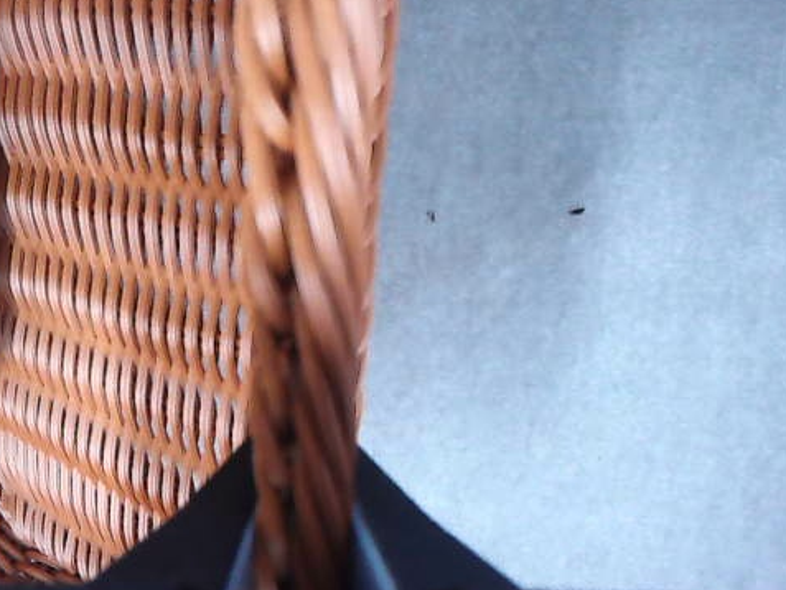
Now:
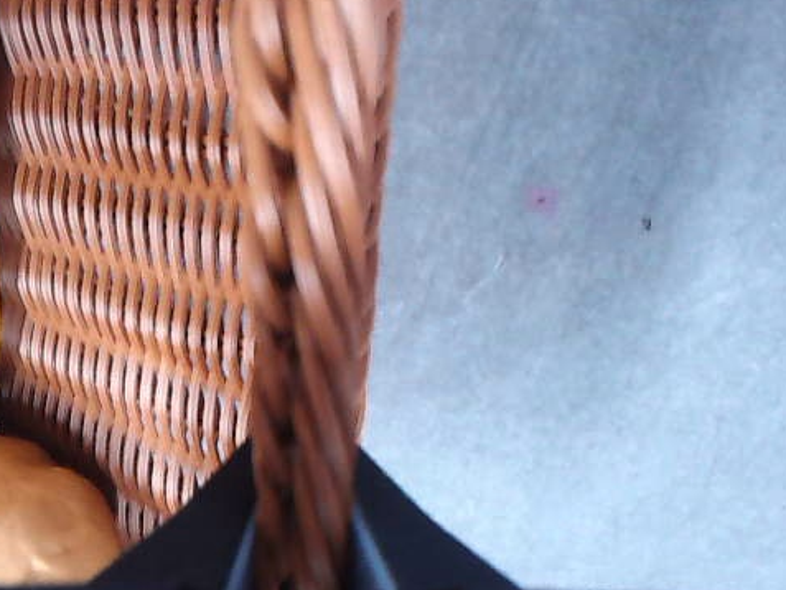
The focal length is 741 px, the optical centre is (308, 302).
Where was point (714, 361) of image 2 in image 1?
[512, 332]
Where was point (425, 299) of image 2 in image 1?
hidden
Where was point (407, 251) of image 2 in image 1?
hidden
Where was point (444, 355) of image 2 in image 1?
hidden
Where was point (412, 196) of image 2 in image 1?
hidden
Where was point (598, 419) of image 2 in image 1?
[423, 402]
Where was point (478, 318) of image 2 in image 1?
hidden
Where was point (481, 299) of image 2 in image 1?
hidden
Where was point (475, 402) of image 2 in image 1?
hidden
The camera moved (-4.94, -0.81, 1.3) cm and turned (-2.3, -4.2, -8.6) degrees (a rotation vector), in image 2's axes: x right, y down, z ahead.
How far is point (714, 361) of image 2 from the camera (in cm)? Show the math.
Match in image 1: (512, 332)
Lens distortion: small
Corrected for the turn = (512, 332) rotated by (2.3, 4.2, 8.6) degrees = (566, 338)
Shift in x = 566 − 714 = -148 px
Pixels from centre = 566 − 308 = 258 px
Depth = (focal length × move right − pixels from centre × move ahead) / shift = (741 × (-4.94) − 258 × 1.3) / (-148) = (-3660.54 − 335.4) / (-148) = -3995.94 / (-148) = 27.0 cm
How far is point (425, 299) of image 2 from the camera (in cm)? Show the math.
Match in image 1: hidden, so can't triangulate
Estimated depth ≈ 30.1 cm
